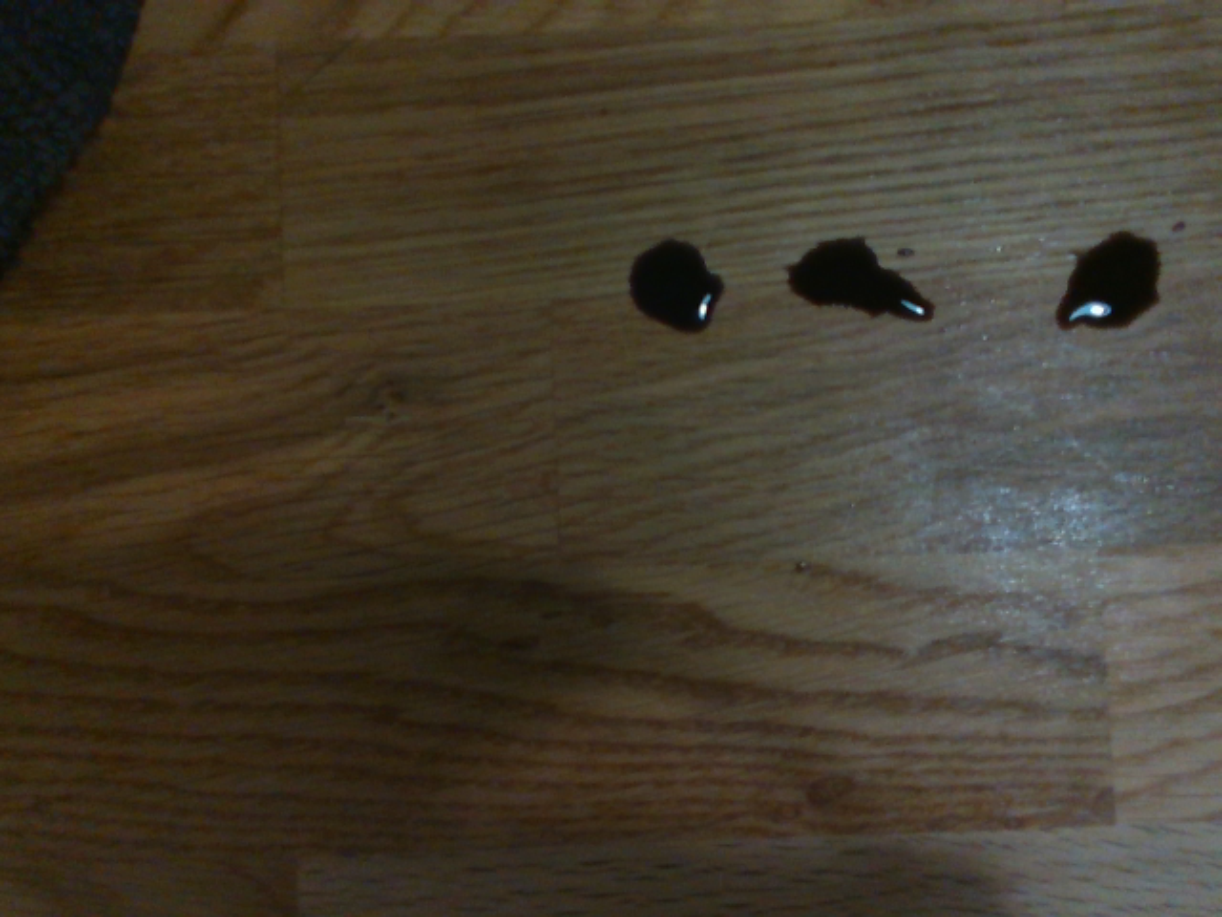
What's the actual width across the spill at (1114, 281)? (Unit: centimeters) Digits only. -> 1.5
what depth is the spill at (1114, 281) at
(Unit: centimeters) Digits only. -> 20.8
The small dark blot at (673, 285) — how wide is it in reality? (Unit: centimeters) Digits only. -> 1.7
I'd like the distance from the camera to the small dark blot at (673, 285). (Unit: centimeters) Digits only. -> 20.8
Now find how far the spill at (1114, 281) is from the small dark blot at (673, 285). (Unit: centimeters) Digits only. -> 7.8
